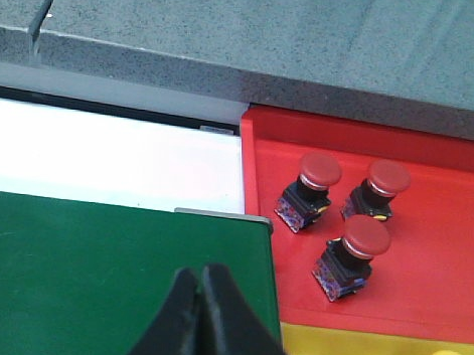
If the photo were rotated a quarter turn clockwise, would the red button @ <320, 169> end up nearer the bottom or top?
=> bottom
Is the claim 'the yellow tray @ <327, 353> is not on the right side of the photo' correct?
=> no
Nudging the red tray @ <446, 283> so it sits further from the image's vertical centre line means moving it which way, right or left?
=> right
